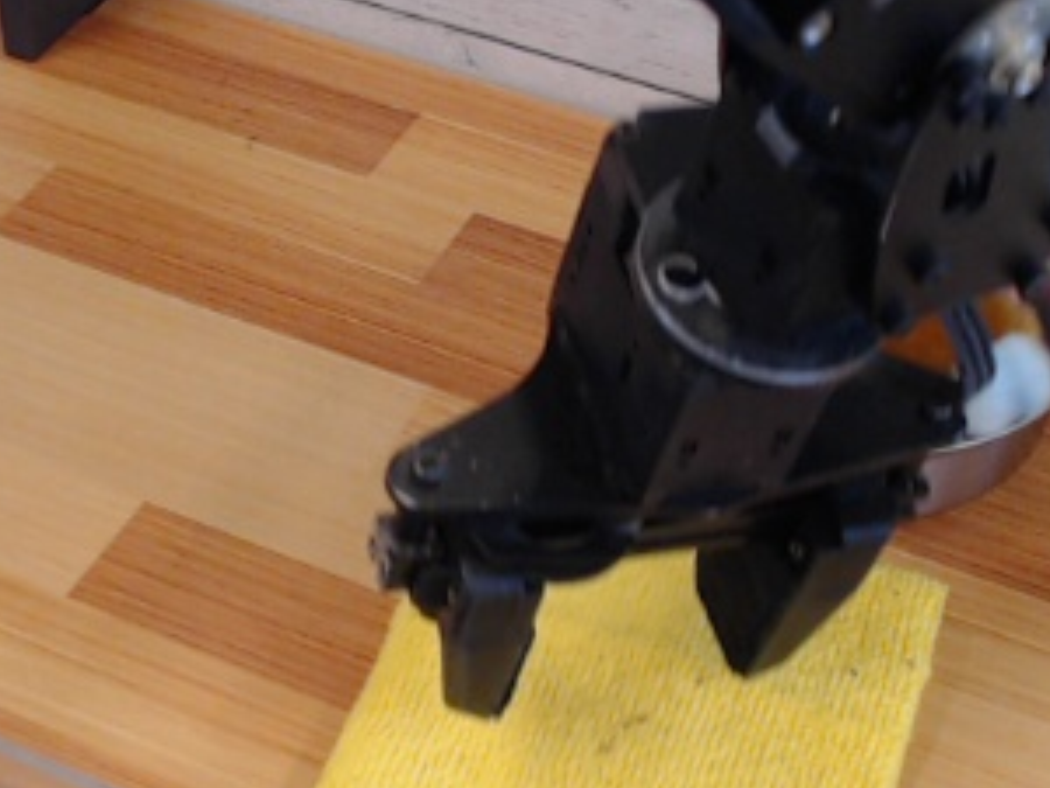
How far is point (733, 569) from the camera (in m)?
0.40
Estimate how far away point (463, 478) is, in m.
0.34
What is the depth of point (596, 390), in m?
0.35
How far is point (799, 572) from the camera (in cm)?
37.7
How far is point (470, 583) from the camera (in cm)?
34.5
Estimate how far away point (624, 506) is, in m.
0.34
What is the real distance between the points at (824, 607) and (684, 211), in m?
0.10
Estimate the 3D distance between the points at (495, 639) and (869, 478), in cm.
7.1
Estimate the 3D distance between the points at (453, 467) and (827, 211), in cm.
8.4
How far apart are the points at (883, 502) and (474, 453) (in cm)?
7.7
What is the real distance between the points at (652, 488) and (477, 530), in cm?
3.0
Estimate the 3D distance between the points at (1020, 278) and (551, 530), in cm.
9.2
